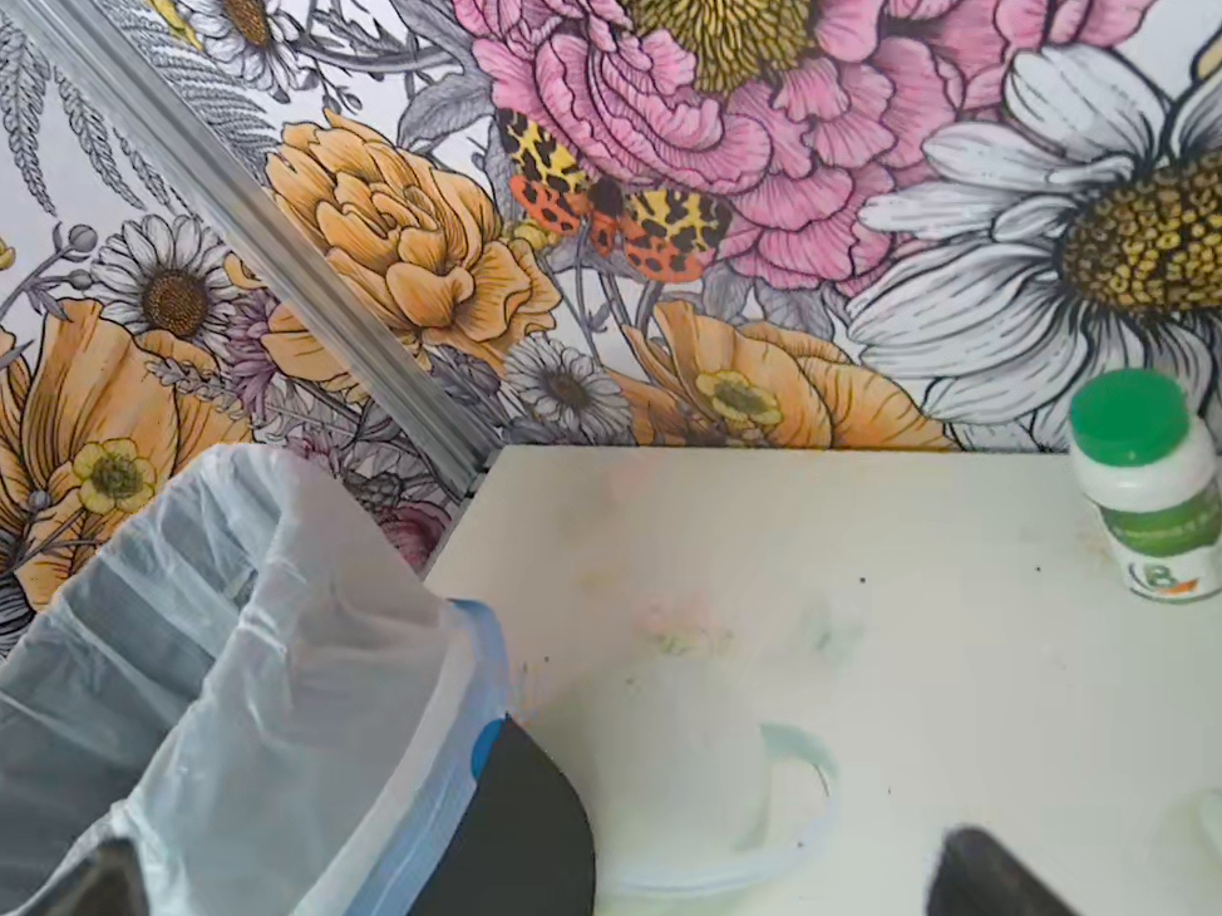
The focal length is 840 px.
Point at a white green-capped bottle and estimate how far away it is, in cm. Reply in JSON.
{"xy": [1141, 451], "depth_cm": 33.8}
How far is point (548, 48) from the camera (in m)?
0.454
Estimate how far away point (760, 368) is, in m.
0.559
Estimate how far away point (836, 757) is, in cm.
43.5
